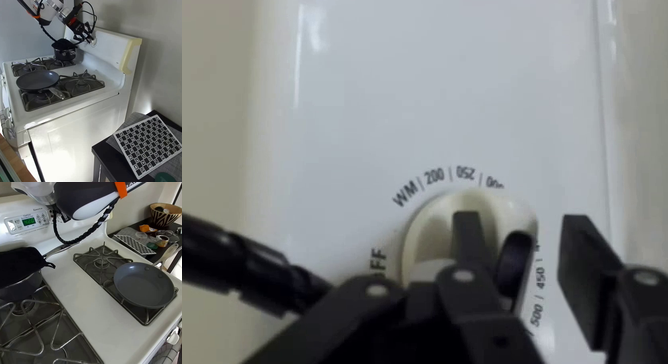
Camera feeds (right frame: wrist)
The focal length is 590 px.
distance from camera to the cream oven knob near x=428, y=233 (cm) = 17.8
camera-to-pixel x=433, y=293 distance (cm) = 12.6
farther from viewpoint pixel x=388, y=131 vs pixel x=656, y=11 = pixel x=656, y=11
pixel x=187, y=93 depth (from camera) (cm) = 18.7
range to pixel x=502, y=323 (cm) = 10.2
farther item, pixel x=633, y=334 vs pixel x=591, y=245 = pixel x=591, y=245
